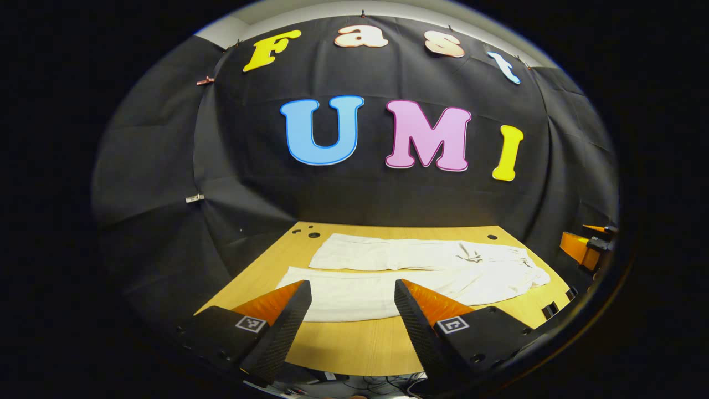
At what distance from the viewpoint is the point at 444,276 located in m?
0.449

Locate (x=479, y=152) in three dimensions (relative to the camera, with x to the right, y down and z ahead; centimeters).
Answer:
(52.1, -23.9, 57.4)

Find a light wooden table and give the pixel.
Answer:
(354, 343)

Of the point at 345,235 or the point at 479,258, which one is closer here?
the point at 479,258

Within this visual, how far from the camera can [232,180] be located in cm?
73.0

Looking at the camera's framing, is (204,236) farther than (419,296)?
Yes

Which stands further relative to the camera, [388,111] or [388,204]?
[388,204]

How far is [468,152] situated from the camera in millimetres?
584

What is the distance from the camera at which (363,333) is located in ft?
0.900

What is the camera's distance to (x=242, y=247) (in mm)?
757

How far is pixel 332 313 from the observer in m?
0.333

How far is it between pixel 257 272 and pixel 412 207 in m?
0.679

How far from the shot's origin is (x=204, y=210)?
0.635 meters

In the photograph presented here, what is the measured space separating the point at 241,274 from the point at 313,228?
436 mm

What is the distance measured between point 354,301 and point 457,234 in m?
0.613

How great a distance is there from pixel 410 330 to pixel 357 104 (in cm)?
69.7

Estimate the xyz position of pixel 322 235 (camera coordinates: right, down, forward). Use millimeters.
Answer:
(-139, 160, 761)

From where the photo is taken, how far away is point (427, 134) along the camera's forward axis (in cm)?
57.8
